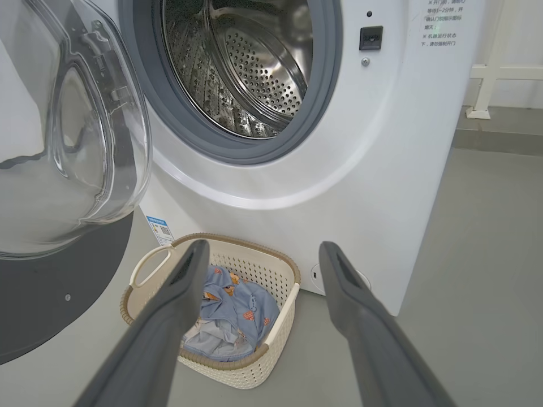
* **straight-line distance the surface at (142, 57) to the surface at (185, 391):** 21.0 inches.
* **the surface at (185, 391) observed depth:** 17.6 inches.
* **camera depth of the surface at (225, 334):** 17.3 inches.
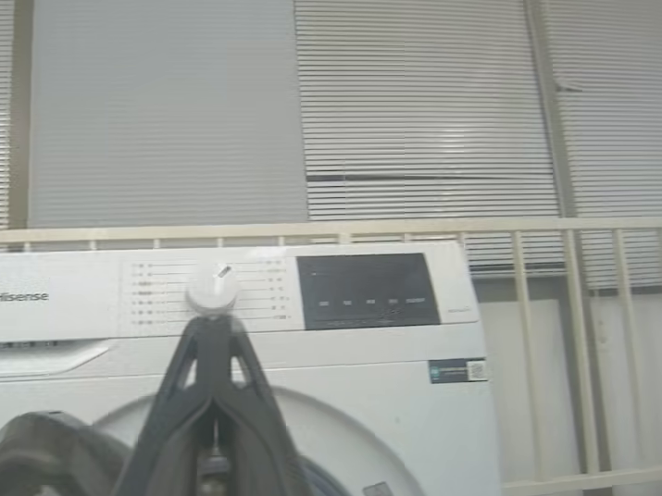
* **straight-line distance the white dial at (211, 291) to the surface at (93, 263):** 4.6 inches.
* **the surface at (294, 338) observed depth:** 17.7 inches.
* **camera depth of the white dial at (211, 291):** 16.7 inches.
